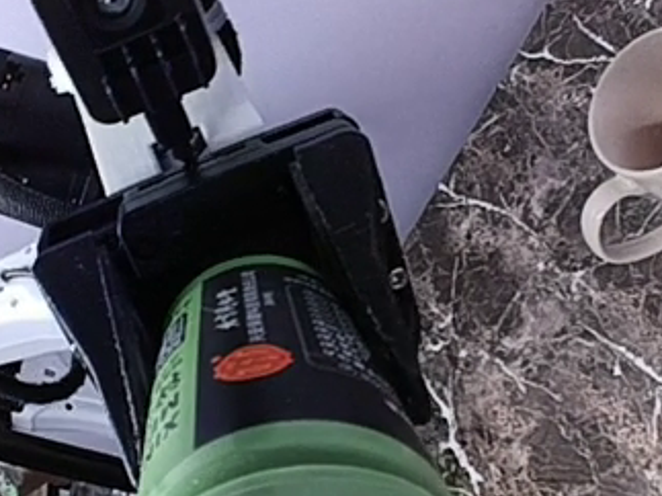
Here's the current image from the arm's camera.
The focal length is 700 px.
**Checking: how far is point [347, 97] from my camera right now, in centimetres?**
It's 69.6 cm away.

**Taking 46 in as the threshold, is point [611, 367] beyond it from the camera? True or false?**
false

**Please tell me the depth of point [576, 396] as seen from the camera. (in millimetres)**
The depth is 487 mm.

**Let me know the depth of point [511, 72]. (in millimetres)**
677 mm from the camera.

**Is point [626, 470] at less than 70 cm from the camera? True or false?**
true

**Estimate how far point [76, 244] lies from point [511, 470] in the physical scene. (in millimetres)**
Somewhere around 430 mm.

